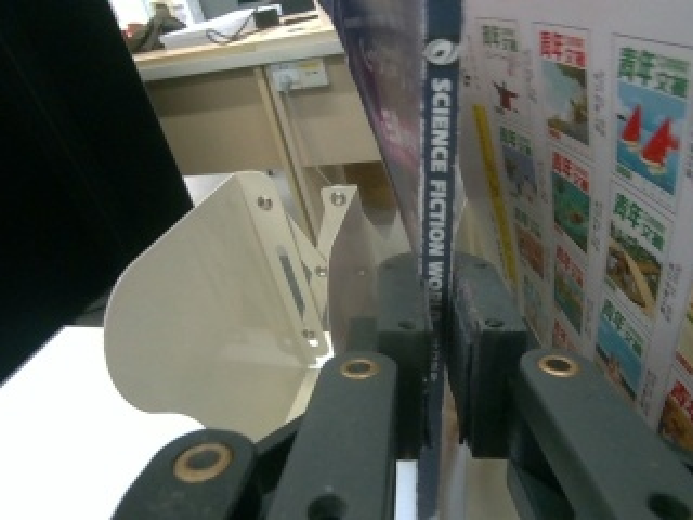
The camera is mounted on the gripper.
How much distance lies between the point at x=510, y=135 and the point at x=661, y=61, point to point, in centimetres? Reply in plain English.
Around 9 centimeters, point to point.
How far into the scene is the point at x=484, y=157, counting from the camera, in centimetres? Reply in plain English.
I'd estimate 22 centimeters.
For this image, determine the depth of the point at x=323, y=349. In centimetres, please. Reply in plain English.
I'd estimate 38 centimeters.
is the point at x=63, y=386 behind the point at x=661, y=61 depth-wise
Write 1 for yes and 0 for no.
1
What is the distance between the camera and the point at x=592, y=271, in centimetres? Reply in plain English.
It's roughly 14 centimeters from the lens.
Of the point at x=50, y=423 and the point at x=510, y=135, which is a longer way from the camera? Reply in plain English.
The point at x=50, y=423 sits farther back.
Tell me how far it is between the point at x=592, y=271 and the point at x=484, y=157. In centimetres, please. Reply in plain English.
They're about 9 centimeters apart.
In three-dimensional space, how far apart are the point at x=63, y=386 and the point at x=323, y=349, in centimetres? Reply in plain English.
Roughly 24 centimeters in a straight line.
